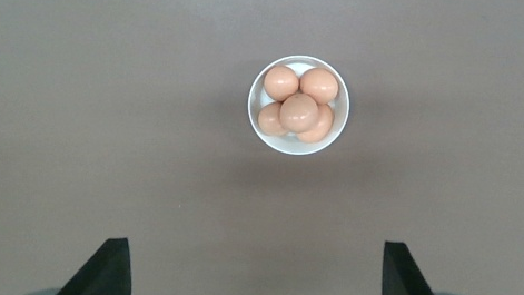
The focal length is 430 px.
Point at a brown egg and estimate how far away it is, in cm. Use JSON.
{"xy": [299, 109], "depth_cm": 49.5}
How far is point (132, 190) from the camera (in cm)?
57.4
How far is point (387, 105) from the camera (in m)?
0.560
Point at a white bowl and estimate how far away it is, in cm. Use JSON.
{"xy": [289, 145], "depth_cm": 52.8}
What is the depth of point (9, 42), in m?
0.540
